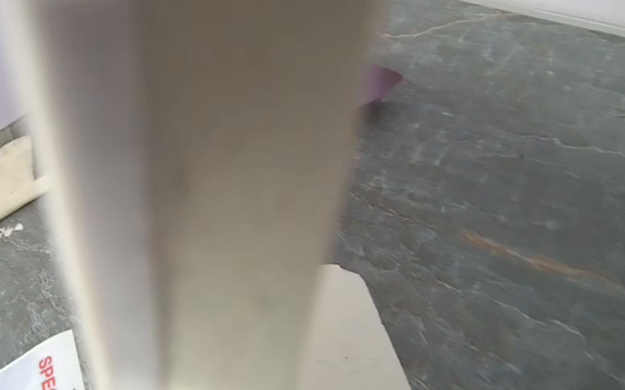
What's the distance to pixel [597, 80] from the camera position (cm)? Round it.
34 cm
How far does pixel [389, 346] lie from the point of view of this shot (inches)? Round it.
9 in
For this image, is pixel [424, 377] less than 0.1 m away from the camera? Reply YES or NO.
NO
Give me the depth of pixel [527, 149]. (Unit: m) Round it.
0.31 m
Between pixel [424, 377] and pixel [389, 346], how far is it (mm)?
19 mm
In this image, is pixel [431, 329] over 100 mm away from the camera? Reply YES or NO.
YES
